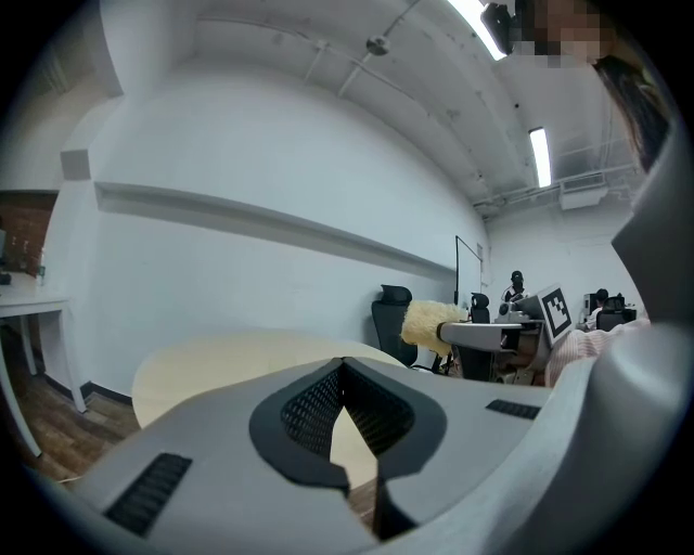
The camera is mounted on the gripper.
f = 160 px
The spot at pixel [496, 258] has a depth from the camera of nine feet.
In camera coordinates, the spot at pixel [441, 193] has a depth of six feet.
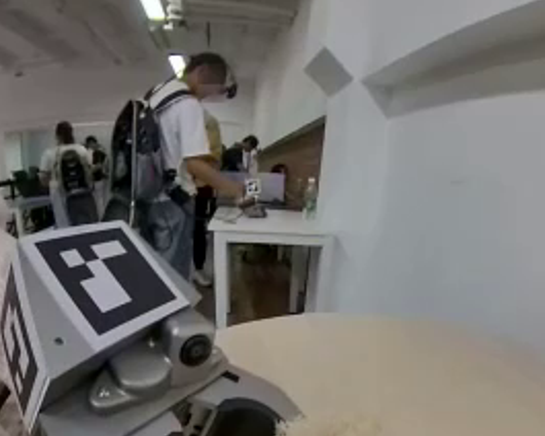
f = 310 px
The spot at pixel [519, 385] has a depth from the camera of one foot.
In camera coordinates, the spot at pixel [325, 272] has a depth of four feet.
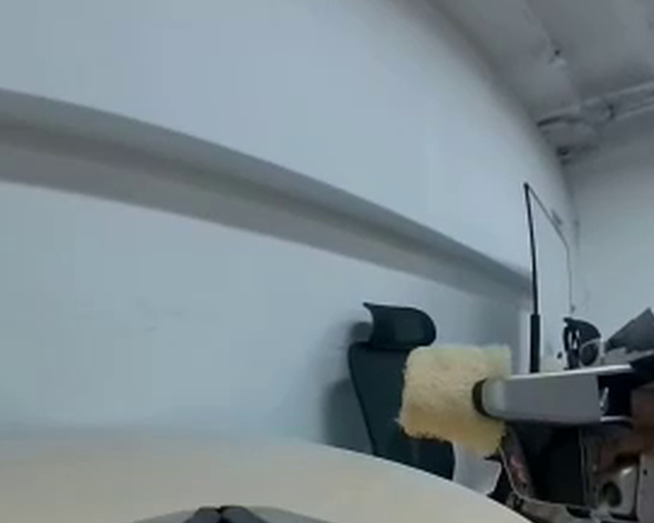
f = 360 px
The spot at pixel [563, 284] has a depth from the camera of six feet.
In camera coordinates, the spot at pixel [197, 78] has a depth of three feet.
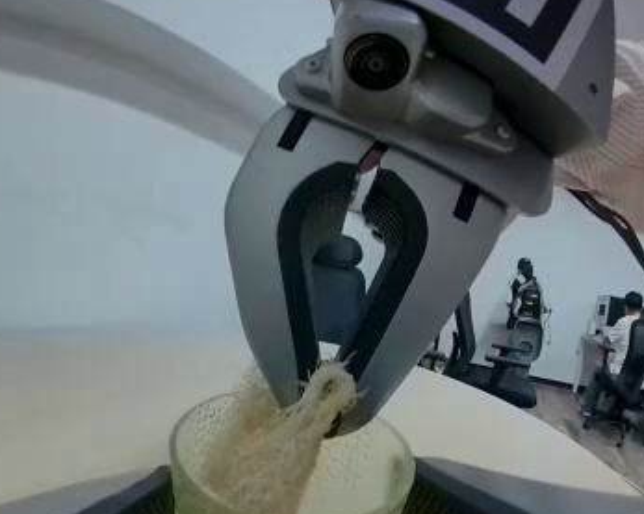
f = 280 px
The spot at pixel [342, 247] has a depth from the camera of four feet.
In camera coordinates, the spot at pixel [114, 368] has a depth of one foot.
